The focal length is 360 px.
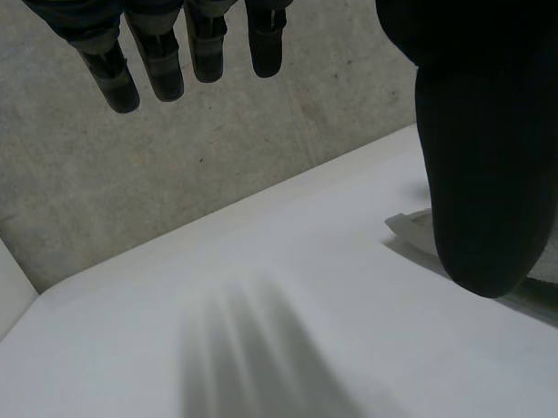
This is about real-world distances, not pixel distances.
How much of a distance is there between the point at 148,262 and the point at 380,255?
368mm

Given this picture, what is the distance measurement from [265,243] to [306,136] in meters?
0.351

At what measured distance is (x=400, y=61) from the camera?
73.9cm

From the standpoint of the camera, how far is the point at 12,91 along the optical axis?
1.851 feet

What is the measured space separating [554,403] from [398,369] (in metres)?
0.067

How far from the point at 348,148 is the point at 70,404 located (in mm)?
626

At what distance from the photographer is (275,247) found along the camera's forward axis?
40.4 cm

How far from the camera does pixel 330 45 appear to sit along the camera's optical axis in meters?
0.692

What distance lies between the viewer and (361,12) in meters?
0.694

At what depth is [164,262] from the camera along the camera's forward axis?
507mm

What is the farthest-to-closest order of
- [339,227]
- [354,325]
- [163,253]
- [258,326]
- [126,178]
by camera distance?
[126,178] → [163,253] → [339,227] → [258,326] → [354,325]

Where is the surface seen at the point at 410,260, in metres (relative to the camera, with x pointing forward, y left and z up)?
(0.281, -0.104, -0.041)

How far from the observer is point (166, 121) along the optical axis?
0.636m

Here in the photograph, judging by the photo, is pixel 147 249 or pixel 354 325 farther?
pixel 147 249

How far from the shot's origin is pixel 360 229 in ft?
1.201

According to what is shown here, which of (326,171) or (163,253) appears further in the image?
(326,171)

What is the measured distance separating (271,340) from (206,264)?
202 millimetres

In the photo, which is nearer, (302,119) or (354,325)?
(354,325)

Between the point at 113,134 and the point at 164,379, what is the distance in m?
0.486

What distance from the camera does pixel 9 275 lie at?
1.842 ft

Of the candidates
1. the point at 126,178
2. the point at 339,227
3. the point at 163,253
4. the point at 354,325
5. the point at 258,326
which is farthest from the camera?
the point at 126,178

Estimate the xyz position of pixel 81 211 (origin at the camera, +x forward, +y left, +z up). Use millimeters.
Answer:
(627, 349, -4)

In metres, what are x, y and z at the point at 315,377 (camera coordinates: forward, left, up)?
(0.203, -0.021, -0.097)
